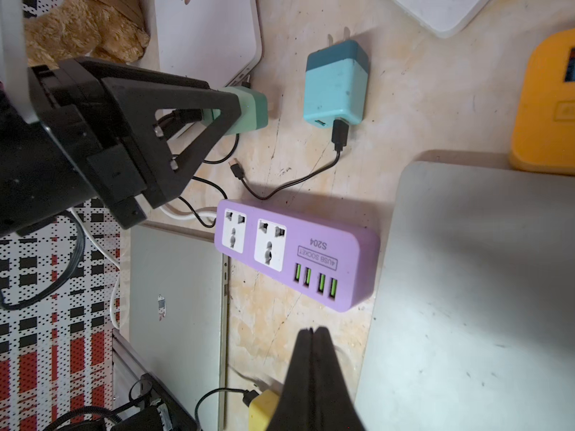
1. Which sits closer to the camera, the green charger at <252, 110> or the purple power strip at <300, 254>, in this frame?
purple power strip
